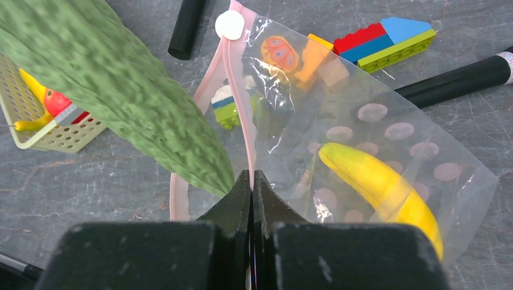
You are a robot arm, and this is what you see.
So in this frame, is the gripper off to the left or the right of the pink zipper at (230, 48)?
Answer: right
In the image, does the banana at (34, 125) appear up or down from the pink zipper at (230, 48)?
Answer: down
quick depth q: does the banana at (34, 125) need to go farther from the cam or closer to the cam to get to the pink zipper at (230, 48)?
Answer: closer
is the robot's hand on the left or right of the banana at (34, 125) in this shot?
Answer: right
